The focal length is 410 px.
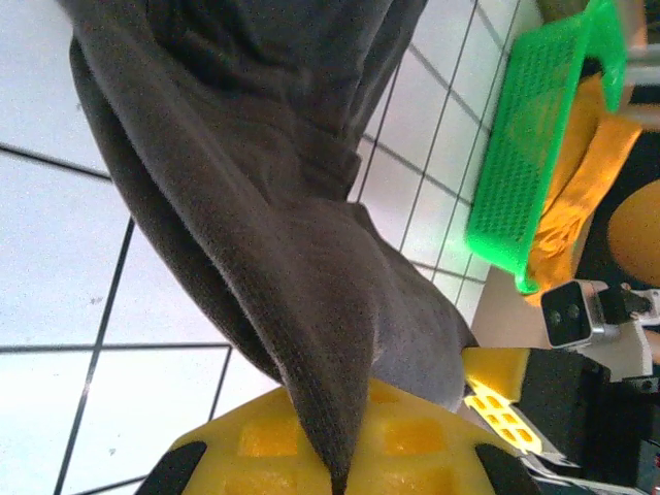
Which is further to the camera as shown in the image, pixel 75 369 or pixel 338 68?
pixel 338 68

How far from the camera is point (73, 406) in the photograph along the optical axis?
0.793 ft

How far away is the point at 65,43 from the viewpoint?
19.6 cm

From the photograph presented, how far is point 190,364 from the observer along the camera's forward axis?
29.5cm

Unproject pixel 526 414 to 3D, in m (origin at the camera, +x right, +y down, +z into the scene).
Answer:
(0.106, 0.088, 0.216)

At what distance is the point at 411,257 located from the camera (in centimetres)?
48.8

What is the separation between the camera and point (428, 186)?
47.4 centimetres

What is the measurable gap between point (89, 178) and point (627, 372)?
332 mm

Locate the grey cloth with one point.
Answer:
[278, 237]

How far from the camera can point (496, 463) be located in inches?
2.31

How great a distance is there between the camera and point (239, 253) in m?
0.08

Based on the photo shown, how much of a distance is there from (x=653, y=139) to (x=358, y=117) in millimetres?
592

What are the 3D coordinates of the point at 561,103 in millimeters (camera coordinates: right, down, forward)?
(272, -170, 470)

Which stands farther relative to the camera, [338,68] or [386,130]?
[386,130]

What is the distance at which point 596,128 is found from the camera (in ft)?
1.66

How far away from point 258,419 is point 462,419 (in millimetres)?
36

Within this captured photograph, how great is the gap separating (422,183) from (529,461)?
300 millimetres

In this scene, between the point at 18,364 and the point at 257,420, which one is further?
the point at 18,364
